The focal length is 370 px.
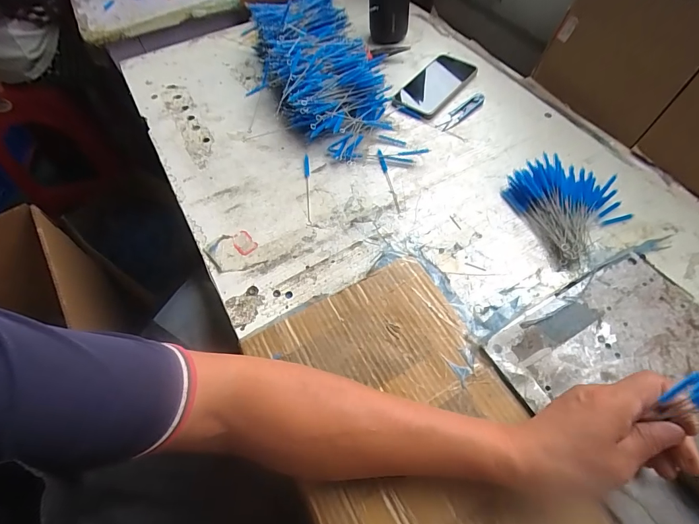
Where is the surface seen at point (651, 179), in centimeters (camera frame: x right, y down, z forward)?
(42.2, -11.6, 50.9)

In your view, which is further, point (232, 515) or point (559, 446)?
point (232, 515)

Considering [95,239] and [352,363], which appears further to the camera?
[95,239]

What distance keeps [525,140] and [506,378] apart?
373 millimetres

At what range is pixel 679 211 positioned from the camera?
1.566ft

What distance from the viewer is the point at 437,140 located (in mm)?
568

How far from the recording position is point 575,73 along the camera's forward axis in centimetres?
61.7

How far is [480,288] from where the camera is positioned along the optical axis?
0.431 metres

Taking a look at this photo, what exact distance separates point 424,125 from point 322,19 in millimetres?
278

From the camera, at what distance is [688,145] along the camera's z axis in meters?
0.494

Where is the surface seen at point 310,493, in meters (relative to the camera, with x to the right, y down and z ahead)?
(-0.033, 0.200, 0.329)

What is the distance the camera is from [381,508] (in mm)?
322

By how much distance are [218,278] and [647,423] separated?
0.436 metres

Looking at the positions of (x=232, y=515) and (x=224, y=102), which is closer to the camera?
(x=232, y=515)

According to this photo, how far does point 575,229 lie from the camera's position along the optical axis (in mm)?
450

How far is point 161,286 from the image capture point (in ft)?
3.705

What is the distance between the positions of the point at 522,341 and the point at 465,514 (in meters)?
0.167

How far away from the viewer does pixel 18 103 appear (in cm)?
109.2

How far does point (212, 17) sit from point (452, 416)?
2.878 ft

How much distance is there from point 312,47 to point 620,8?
0.467 meters

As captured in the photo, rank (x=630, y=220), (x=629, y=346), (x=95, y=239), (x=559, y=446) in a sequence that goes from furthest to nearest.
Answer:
(x=95, y=239) > (x=630, y=220) > (x=629, y=346) > (x=559, y=446)

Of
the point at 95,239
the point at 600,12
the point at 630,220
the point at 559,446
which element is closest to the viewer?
the point at 559,446

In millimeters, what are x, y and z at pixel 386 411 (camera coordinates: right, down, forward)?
(31, 122, 308)
